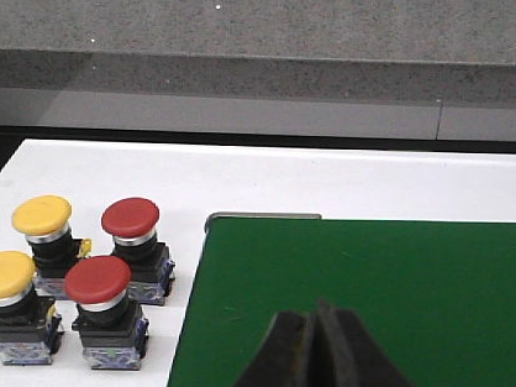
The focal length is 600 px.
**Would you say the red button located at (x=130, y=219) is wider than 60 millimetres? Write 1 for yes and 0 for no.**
0

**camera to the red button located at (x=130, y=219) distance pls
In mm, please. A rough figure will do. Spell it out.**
Four hundred three millimetres

